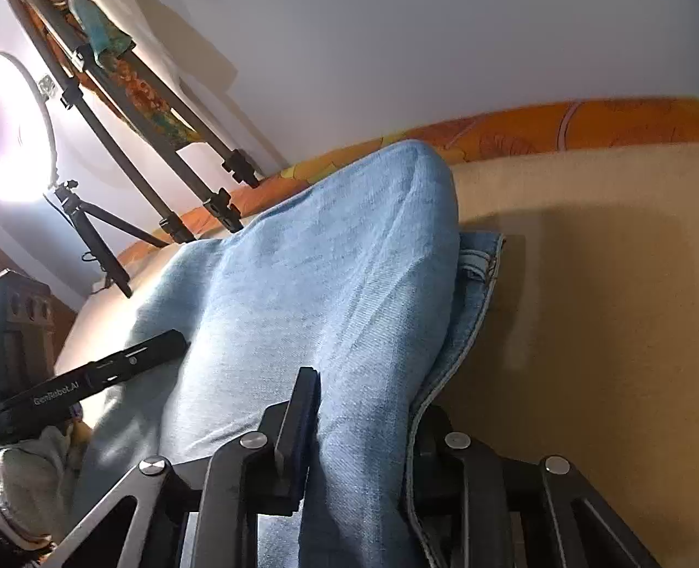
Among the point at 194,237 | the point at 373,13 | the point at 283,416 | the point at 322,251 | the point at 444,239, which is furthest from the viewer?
the point at 194,237

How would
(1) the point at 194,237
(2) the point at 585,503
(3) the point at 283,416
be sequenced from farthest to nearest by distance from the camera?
(1) the point at 194,237 → (3) the point at 283,416 → (2) the point at 585,503

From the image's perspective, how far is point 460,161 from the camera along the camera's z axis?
0.227 metres

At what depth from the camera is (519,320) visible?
13.4cm

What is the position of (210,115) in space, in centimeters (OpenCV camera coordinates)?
(-15.9, -19.4, 33.2)

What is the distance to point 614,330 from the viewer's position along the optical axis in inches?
4.17

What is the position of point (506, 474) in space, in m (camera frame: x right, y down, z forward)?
(0.038, 0.046, 0.067)

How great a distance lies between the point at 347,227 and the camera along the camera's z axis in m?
0.161

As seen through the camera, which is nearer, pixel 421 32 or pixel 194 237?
pixel 421 32

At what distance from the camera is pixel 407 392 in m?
0.088

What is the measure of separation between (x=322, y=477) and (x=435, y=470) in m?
0.029

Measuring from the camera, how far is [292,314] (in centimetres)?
15.7

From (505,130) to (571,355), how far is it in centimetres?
18.8

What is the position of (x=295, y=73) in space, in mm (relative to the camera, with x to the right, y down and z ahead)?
(-49, -194, 266)

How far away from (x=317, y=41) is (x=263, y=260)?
200 millimetres

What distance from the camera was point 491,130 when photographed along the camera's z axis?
23.1 centimetres

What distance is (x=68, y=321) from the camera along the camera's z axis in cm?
131.9

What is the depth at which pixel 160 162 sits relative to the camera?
419 mm

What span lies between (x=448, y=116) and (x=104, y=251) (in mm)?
481

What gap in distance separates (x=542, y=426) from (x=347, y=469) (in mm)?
78

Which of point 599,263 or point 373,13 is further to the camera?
point 373,13

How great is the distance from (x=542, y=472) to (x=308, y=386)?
0.244 ft

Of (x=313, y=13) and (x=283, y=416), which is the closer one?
(x=283, y=416)
